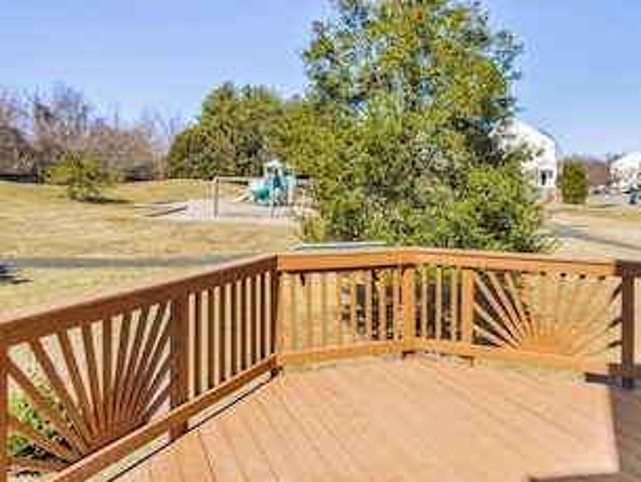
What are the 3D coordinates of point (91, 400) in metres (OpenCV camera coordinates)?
(-1.02, 0.70, 2.81)

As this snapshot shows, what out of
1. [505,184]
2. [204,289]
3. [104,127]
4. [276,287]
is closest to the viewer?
[204,289]

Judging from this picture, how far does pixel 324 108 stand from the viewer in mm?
7524

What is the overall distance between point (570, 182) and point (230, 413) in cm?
3157

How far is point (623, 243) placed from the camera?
1661 centimetres

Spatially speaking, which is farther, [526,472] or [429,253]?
[429,253]

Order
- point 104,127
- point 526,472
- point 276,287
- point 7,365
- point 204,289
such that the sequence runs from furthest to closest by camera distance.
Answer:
point 104,127 > point 276,287 > point 204,289 > point 526,472 > point 7,365

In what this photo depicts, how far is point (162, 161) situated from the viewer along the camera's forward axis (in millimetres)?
38642

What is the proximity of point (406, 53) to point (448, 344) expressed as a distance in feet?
12.8

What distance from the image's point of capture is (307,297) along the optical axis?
14.1 ft

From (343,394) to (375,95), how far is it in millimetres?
4305

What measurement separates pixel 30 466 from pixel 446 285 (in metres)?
6.88

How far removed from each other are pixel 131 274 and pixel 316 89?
19.1ft

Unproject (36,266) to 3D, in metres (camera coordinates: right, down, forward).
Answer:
(-5.78, 0.45, 12.63)

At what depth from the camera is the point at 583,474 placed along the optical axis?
2.88 meters

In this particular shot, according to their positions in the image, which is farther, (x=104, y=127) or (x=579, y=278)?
(x=104, y=127)

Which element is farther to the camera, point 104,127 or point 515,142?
point 104,127

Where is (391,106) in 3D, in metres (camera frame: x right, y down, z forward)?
(0.87, -1.64, 7.12)

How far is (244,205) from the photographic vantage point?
25522mm

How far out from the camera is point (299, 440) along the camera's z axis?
10.7 ft

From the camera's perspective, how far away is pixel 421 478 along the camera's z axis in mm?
2847

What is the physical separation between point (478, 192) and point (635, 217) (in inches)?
849

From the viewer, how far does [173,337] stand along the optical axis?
3.29 metres
